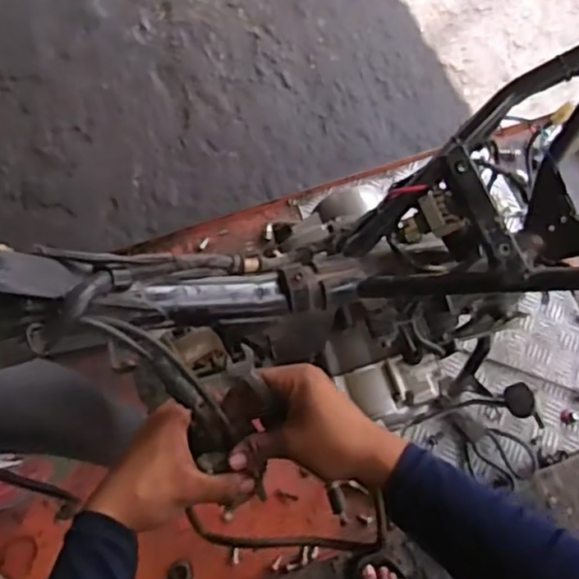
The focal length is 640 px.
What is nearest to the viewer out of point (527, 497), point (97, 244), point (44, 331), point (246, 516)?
point (44, 331)

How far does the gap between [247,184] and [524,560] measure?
1374 millimetres

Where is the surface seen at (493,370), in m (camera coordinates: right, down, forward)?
(0.348, 0.130, 1.121)

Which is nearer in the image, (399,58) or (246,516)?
(246,516)

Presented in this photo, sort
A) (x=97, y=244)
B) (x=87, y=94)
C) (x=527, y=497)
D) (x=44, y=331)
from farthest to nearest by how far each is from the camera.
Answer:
1. (x=87, y=94)
2. (x=97, y=244)
3. (x=527, y=497)
4. (x=44, y=331)

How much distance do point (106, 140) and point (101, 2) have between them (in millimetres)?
514

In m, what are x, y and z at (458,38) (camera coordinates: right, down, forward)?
(0.520, -0.781, 1.885)

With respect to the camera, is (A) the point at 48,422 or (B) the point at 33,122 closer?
(A) the point at 48,422

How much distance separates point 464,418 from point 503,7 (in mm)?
1439

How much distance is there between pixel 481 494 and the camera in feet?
1.648

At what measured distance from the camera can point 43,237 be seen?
165.3 centimetres

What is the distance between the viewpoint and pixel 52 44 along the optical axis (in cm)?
189.3

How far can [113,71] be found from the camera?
186.1 centimetres

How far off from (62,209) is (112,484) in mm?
1322

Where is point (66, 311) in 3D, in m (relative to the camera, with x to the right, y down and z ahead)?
(-0.166, 0.013, 0.488)

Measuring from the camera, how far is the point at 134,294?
0.549 metres

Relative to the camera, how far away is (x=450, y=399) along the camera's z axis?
1082 mm

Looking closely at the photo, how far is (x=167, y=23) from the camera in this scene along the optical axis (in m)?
1.915

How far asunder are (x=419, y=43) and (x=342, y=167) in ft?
1.628

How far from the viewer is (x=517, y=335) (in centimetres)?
114.6

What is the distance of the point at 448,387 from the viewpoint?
1.086m

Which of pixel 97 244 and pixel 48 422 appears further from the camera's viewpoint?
pixel 97 244

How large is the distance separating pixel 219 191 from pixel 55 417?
1070 mm
